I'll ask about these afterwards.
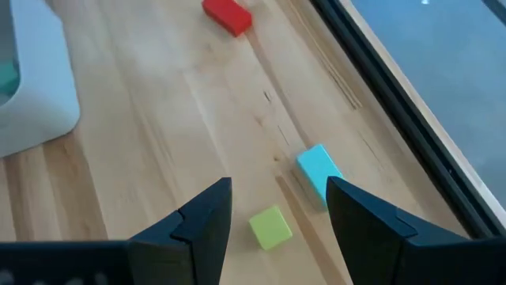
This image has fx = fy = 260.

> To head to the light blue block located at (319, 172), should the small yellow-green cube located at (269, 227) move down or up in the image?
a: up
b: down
a
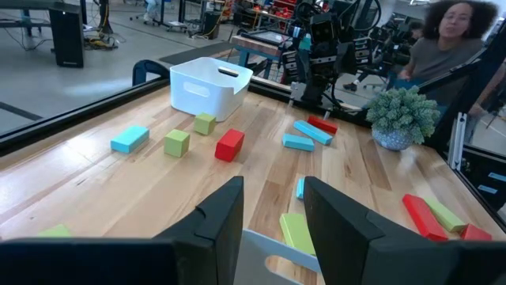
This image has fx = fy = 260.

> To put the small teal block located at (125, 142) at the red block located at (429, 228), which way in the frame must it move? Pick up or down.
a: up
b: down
b
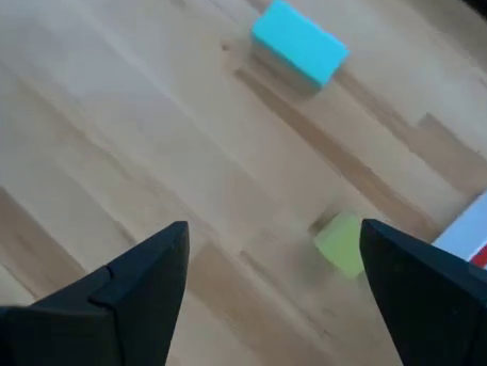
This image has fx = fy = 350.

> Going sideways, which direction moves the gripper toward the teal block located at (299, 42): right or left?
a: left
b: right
b
